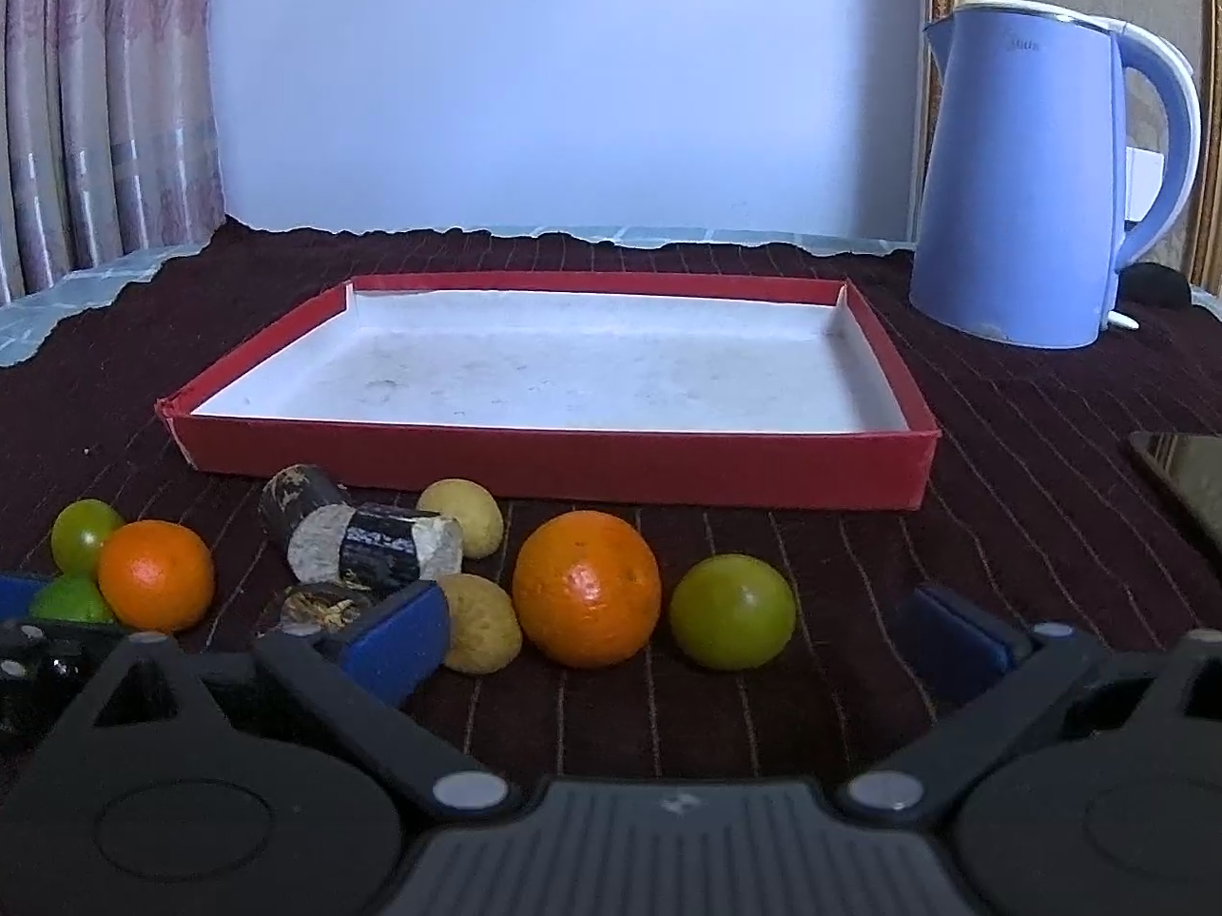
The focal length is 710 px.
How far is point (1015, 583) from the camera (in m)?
0.218
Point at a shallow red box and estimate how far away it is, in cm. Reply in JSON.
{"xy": [572, 383], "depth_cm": 36.0}
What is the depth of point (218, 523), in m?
0.240
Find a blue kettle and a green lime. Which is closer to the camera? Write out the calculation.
Blue kettle: at (1022, 246), depth ≈ 42.1 cm
Green lime: at (731, 607), depth ≈ 18.0 cm
Compare the depths: 18.0 < 42.1
Closer: green lime
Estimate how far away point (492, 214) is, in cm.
102.7
